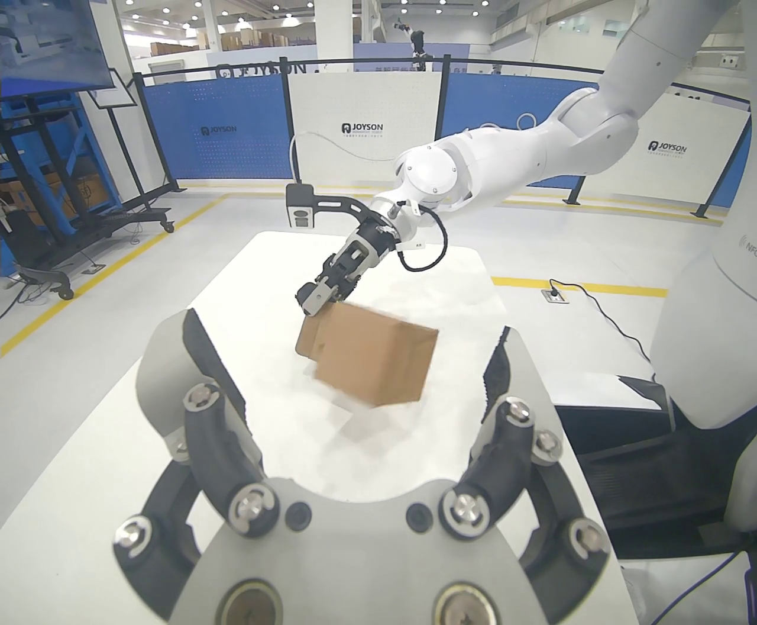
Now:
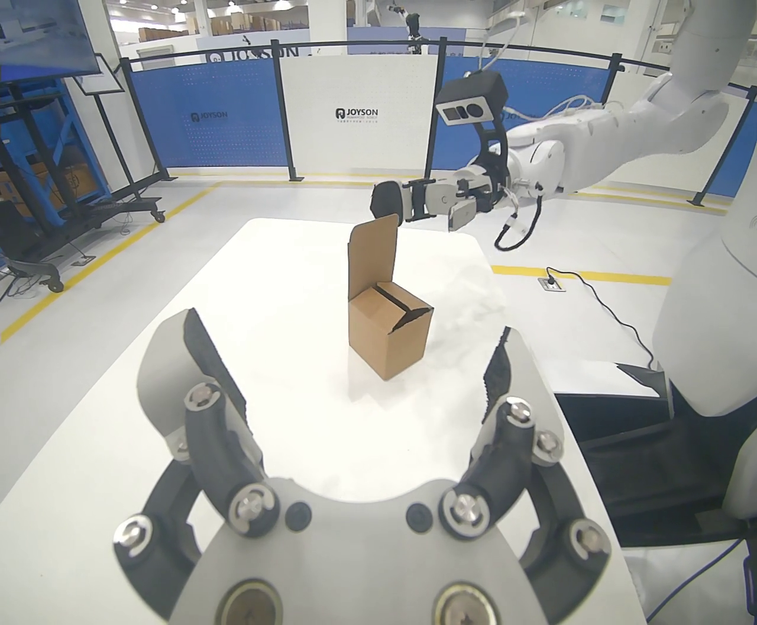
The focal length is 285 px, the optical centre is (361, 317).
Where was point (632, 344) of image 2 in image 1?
[635, 356]
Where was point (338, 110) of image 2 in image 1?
[344, 125]
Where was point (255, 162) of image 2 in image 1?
[263, 174]
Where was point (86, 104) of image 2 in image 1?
[100, 117]
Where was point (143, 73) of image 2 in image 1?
[155, 87]
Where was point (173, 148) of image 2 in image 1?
[183, 161]
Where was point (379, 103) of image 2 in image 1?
[384, 118]
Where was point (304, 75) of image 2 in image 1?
[311, 91]
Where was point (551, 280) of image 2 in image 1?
[554, 292]
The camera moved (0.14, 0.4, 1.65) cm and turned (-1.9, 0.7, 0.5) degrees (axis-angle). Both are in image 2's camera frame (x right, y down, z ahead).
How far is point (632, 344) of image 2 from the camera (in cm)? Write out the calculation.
Match in image 1: (635, 356)
Lens distortion: too large to triangulate
Depth by eye: about 126.3 cm
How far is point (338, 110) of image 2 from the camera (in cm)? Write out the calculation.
Match in image 1: (344, 125)
Lens distortion: small
With the camera's turn undone = (344, 125) rotated by (1.9, -0.7, -0.5) degrees = (338, 111)
Shift in y = 111 - 110 = 1 px, too small to triangulate
Depth by eye: about 262.4 cm
